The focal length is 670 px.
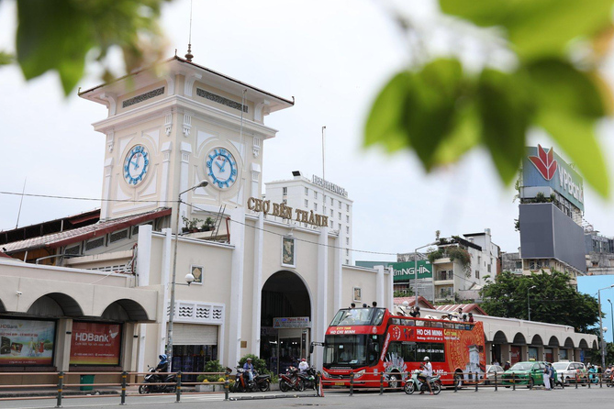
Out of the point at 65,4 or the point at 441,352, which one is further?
the point at 441,352

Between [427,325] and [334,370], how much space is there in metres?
4.66

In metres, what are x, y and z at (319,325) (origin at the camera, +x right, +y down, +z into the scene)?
(0.62, 5.79, 32.28)

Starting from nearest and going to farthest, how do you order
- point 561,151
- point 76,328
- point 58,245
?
point 561,151 < point 76,328 < point 58,245

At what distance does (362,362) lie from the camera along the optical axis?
25413mm

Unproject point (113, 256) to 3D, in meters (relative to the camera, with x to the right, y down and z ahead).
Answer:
(-7.62, 2.04, 26.55)

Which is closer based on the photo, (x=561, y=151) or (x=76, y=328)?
(x=561, y=151)

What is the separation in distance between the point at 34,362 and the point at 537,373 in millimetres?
24275

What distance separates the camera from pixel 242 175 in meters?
36.5

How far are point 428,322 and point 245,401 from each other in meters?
10.5

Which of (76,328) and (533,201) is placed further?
(533,201)

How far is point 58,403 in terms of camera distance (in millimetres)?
15697

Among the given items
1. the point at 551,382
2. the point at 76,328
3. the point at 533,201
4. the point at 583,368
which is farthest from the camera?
the point at 533,201

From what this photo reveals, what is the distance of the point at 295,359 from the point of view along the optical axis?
32.7 meters

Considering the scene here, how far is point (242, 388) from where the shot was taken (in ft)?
79.8

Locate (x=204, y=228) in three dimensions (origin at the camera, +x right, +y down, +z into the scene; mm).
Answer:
(-4760, 1128, 31240)

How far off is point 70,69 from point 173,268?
22.8 m

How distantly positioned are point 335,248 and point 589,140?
3261 centimetres

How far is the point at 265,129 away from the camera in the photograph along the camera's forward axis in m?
36.5

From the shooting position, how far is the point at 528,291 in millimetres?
53868

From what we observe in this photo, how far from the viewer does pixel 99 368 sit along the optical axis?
22.9m

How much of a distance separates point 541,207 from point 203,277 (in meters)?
55.0

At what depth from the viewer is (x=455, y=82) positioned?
79cm
